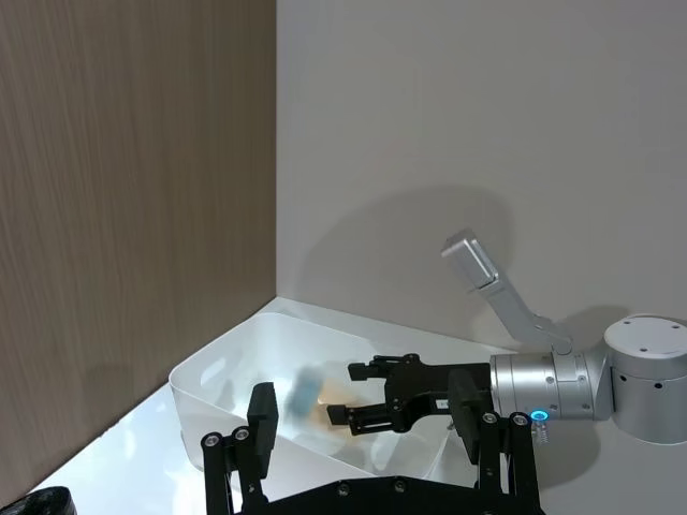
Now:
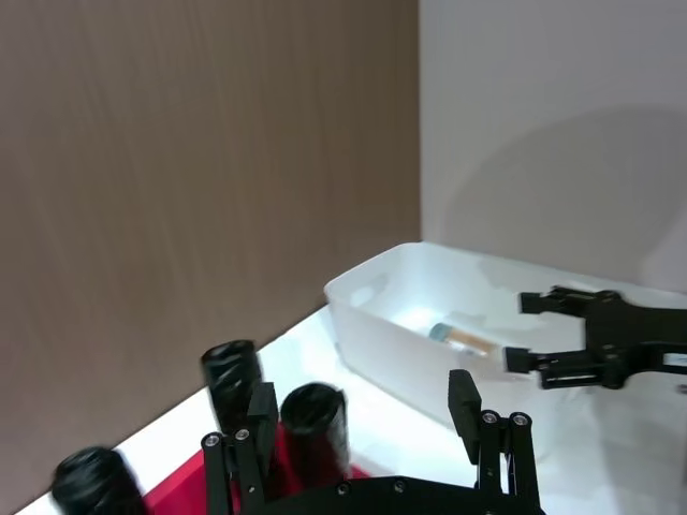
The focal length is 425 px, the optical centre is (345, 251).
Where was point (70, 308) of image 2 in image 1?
out of view
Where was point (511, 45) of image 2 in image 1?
[362, 117]
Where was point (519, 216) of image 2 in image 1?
[369, 275]
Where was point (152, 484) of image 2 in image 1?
out of view
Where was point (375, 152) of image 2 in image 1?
[227, 210]
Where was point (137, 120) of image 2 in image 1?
out of view
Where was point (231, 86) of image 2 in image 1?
[49, 142]
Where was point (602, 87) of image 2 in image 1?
[439, 166]
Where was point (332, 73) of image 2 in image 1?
[180, 129]
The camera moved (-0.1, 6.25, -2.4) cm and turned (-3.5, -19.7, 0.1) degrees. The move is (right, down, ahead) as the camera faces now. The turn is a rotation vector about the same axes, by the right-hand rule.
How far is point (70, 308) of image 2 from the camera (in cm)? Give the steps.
Same point in image 1: out of view, so can't triangulate
Estimated depth ≈ 41.3 cm
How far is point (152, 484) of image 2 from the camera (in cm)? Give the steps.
Same point in image 1: out of view, so can't triangulate
Estimated depth ≈ 43.1 cm
